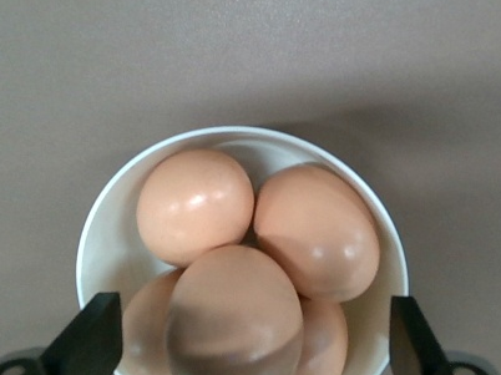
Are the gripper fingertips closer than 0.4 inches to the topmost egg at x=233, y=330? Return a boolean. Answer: False
